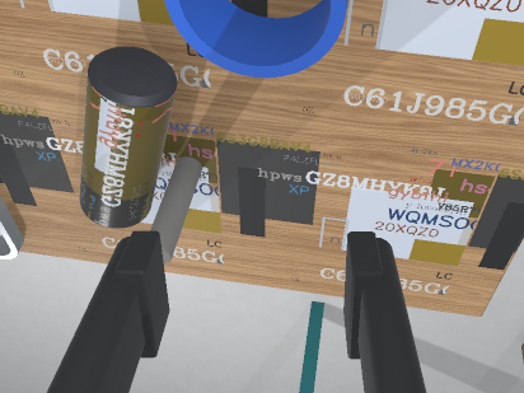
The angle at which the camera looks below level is 41°.
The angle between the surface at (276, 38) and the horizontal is 90°.
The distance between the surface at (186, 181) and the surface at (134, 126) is 3 inches.
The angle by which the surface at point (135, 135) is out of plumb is 64°.
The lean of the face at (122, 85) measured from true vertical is 1°.
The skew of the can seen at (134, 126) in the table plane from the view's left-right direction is 75°.
